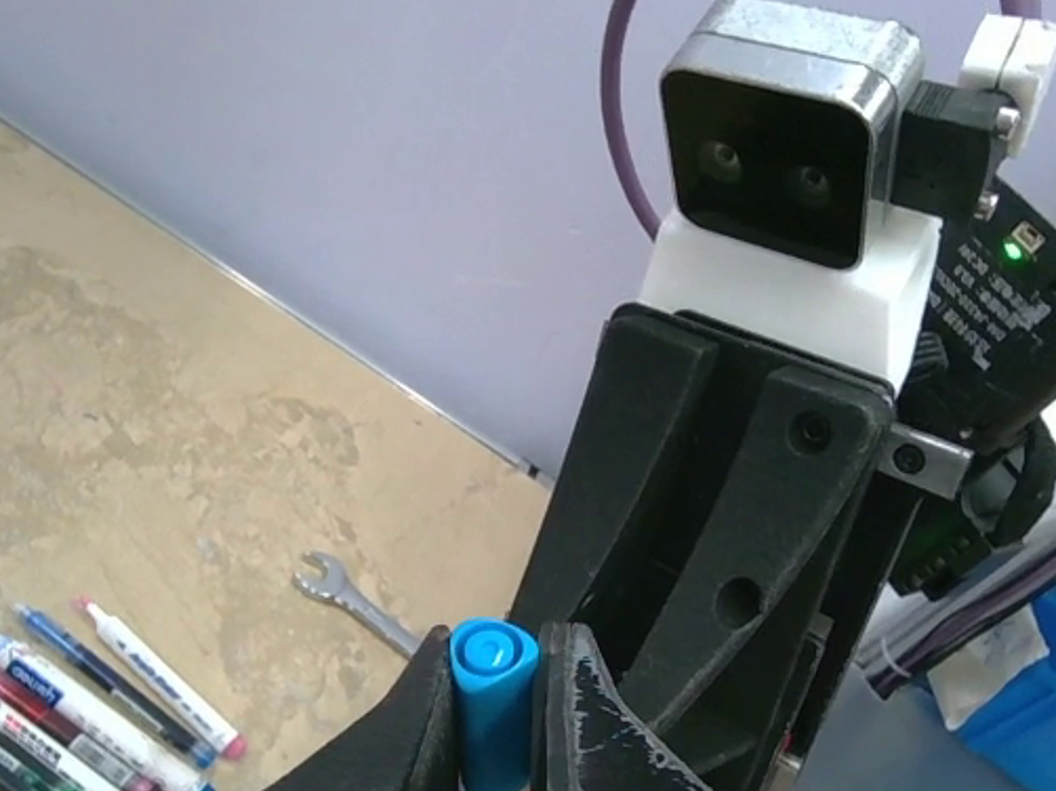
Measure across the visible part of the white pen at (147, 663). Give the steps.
Physical span ≈ 11.2 cm
Endpoints: (82, 598), (240, 756)
Span in the image = √((240 − 82)² + (756 − 598)²) = 223 px
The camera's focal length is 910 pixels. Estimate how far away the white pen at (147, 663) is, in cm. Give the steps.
Depth = focal length × physical span ÷ span in the image = 910 × 11.2 ÷ 223 = 45.7 cm
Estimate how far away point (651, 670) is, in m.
0.158
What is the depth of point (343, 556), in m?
0.577
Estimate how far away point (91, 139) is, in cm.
72.6
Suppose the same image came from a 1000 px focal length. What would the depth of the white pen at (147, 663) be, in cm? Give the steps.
Depth = focal length × physical span ÷ span in the image = 1000 × 11.2 ÷ 223 = 50.2 cm
